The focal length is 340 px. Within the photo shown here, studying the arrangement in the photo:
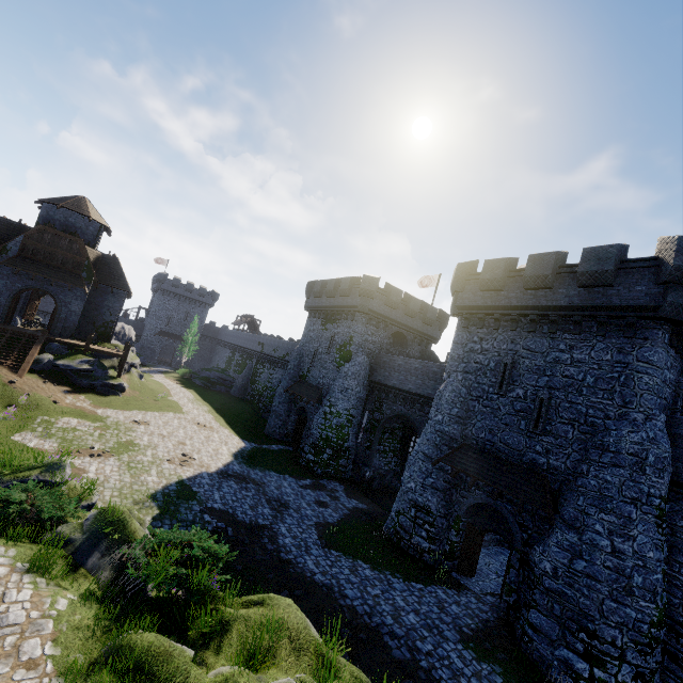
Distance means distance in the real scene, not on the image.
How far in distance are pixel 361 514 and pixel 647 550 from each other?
14.0 m

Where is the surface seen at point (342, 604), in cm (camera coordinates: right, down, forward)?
(2, 987, 1281)

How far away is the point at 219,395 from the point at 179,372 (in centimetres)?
1148

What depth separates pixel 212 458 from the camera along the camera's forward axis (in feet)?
76.4

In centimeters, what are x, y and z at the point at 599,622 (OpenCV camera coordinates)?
(904, 987, 1198)

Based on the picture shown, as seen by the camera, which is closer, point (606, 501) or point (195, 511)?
point (606, 501)

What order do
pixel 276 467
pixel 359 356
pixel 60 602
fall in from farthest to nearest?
pixel 359 356
pixel 276 467
pixel 60 602

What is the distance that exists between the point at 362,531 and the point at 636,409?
1458 cm

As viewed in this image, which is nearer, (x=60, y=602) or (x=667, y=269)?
(x=60, y=602)

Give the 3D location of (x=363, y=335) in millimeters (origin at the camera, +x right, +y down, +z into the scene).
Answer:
(1939, -520, 30266)

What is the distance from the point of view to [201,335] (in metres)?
73.4

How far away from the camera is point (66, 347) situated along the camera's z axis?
2973 cm

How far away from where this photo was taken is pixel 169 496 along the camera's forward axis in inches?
645

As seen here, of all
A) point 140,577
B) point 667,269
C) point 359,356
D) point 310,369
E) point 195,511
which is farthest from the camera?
point 310,369

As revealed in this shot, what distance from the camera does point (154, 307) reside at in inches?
2591

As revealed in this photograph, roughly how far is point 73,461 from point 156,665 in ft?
49.4

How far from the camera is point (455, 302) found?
21469 millimetres

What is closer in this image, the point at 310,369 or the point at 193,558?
the point at 193,558

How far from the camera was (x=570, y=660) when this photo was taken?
478 inches

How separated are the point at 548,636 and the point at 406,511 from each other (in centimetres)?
777

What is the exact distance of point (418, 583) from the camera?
15891mm

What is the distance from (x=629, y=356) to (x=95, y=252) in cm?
4359

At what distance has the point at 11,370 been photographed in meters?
24.2
